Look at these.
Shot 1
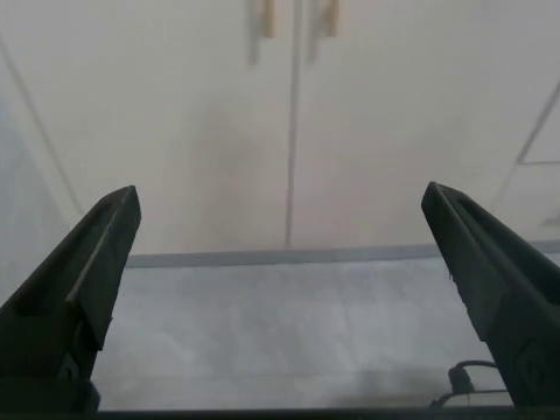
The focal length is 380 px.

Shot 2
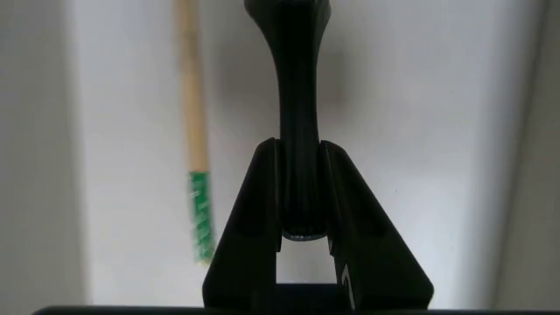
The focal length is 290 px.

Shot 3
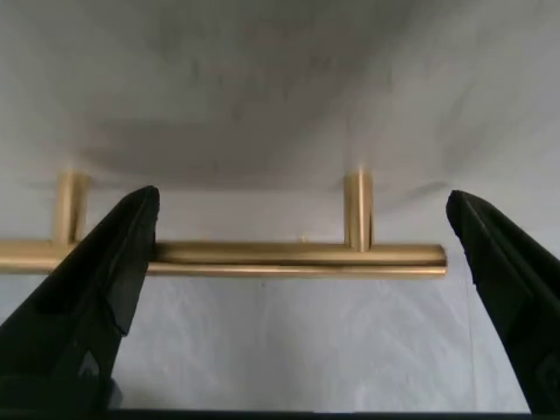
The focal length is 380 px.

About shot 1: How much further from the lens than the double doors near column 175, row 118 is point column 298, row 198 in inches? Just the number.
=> 5.1
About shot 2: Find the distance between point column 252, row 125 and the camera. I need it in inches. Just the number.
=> 7.6
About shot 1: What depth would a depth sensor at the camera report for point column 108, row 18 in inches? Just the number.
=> 18.0
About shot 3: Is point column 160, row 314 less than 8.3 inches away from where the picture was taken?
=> No.
